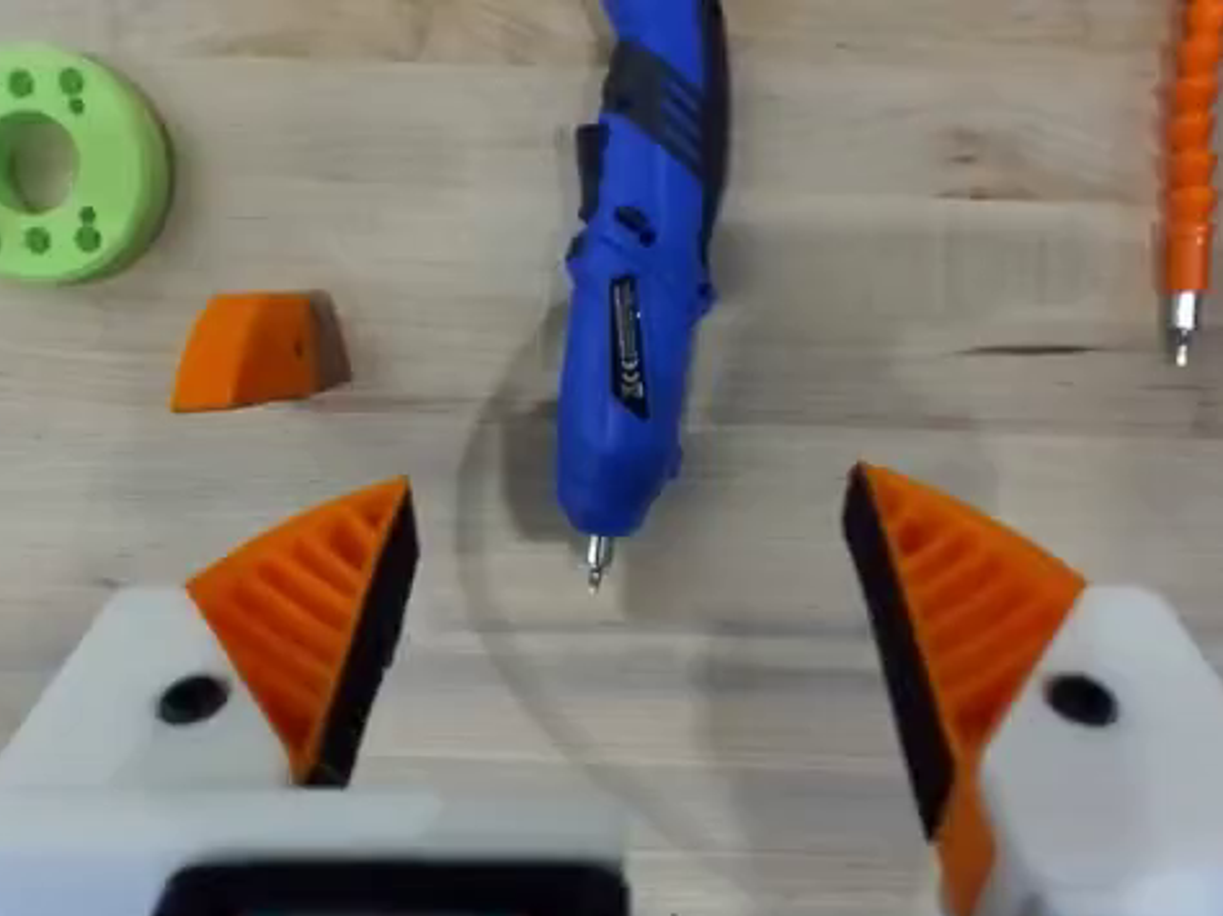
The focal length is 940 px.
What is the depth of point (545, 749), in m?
0.40
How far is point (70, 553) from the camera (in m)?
0.39
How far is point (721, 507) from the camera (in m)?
0.39
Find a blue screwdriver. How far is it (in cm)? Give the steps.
Pixel: (654, 153)
Edges: (574, 291), (713, 300)
Size in the image = √((713 - 574)² + (300 - 291)²) = 139 px
Physical size ≈ 5.2 cm
Depth = focal length × physical size / size in the image = 940 × 5.2 / 139 = 35.2 cm
